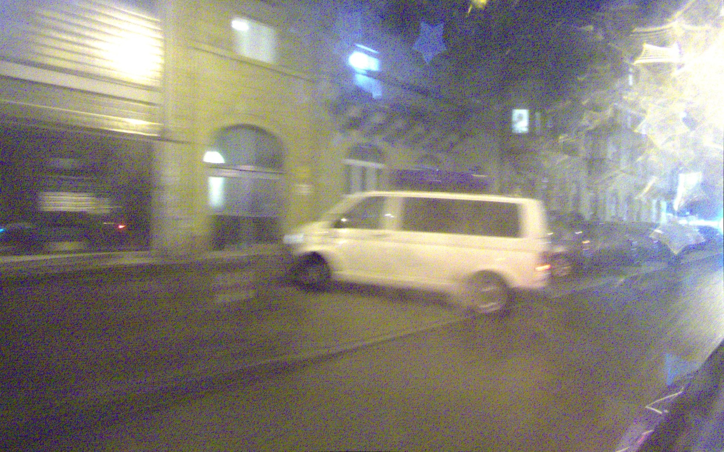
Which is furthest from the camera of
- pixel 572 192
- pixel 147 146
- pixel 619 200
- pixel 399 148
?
pixel 619 200

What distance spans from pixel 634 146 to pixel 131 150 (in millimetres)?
37580

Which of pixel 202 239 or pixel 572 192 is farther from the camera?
pixel 572 192

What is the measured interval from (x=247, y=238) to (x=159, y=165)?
3.04m

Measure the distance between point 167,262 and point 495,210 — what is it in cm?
638

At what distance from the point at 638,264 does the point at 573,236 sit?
18.7 feet

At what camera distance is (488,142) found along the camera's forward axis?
18244mm

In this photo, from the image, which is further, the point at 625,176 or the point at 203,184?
the point at 625,176

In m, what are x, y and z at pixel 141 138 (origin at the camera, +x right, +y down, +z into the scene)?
(-4.45, -1.66, 7.74)

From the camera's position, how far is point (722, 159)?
75.8 meters

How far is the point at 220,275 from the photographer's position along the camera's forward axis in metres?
7.42

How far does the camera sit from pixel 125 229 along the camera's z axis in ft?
29.9

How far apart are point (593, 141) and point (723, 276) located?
18384 millimetres

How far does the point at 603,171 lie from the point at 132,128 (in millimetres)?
27846

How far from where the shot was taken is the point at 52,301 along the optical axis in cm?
547

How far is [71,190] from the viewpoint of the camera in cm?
836

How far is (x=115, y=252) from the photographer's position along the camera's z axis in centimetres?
900

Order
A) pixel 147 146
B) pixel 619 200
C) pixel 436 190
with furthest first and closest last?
pixel 619 200, pixel 147 146, pixel 436 190

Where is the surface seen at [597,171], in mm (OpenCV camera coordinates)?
(16646, -3357, 25968)

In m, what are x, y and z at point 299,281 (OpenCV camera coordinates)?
(-1.16, 1.17, 7.60)

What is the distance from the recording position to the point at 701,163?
79378 millimetres

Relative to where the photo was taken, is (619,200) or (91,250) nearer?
(91,250)

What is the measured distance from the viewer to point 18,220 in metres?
9.19
